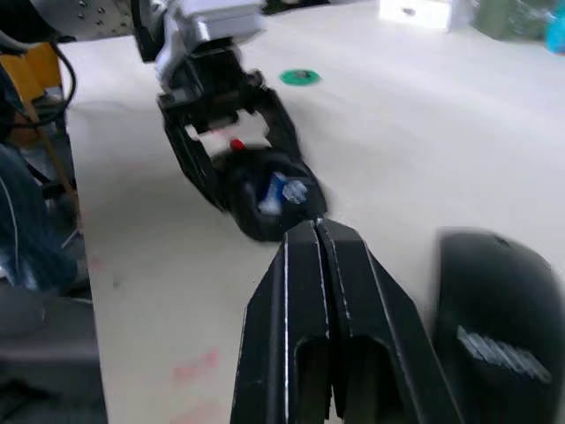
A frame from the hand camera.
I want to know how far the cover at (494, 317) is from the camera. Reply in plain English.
I'd say 13.6 cm.
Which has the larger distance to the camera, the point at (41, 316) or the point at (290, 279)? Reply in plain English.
The point at (41, 316), it's more distant.
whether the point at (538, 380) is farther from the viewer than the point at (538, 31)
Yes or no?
no
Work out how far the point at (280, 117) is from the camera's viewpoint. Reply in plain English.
Roughly 25.9 cm.
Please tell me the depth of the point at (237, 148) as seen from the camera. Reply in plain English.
I'd say 24.7 cm.
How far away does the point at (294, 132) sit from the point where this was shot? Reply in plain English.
Depth: 25.7 cm.
